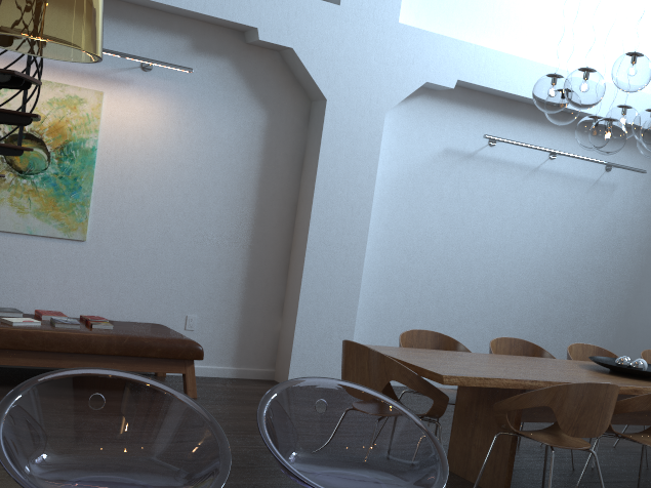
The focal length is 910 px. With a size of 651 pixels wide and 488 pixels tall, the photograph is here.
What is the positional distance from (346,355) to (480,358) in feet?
3.62

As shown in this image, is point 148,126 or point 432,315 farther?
point 432,315

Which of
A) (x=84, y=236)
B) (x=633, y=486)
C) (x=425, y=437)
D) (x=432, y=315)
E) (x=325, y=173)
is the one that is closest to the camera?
(x=425, y=437)

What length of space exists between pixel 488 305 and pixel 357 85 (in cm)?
276

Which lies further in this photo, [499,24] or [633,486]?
[499,24]

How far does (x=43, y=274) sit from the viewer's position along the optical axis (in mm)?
7314

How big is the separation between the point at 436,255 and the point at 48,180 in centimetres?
374

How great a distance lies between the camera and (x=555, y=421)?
5.79 meters

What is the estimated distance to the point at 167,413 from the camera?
7.36 feet

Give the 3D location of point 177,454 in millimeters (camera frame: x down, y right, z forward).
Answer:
(511, -358, 2196)

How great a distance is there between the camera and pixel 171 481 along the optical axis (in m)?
2.13

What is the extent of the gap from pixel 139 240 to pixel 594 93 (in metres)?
4.02

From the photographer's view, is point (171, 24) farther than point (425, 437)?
Yes

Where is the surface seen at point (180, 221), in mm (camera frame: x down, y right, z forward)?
(-183, -1223, 7790)

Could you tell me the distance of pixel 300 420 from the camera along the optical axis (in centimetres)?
249

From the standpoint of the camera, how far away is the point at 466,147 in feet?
29.7

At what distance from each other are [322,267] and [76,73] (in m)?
2.58

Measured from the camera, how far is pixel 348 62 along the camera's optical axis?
8.05m

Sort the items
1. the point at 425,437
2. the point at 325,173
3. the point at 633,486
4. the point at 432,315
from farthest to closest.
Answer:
the point at 432,315 → the point at 325,173 → the point at 633,486 → the point at 425,437

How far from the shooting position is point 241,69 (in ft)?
26.0

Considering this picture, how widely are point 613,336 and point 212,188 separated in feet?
16.6

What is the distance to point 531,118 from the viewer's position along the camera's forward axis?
9.39 metres

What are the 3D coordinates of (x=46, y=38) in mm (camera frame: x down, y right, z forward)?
(-232, -316, 1063)
